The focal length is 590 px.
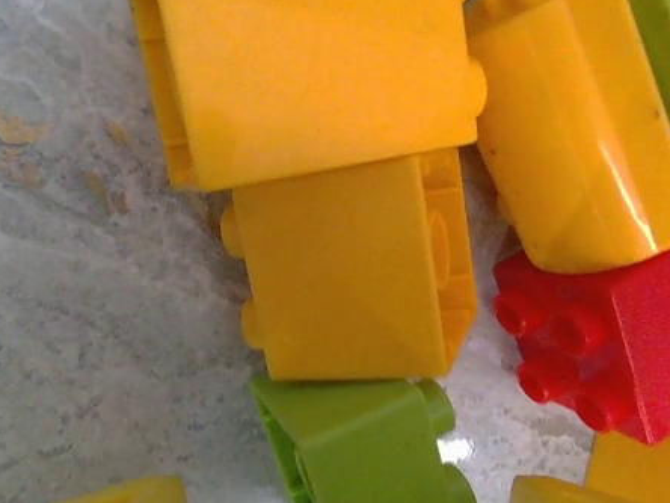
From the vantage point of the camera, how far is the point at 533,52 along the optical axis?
3.42 inches

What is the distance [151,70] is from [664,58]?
89mm

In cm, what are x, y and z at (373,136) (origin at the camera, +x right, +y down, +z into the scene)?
(0.5, -1.4, 7.5)

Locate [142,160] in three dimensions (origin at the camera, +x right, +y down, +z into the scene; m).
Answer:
(-0.031, -0.014, 0.096)

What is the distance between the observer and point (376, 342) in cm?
8.5

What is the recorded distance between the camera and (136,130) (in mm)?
95

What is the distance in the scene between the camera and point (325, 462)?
0.077 meters

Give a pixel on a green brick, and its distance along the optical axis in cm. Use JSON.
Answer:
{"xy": [370, 490], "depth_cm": 8.0}

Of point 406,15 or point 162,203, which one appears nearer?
point 406,15

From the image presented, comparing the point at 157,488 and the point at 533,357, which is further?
the point at 533,357

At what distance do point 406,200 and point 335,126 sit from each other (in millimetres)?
14

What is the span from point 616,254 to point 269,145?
6.0 centimetres

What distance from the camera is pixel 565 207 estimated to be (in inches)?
3.80

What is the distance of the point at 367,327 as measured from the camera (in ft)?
0.278

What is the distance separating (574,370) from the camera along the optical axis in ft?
0.357

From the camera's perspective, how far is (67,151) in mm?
92

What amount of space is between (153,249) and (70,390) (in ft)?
0.087

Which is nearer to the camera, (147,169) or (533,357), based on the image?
(147,169)
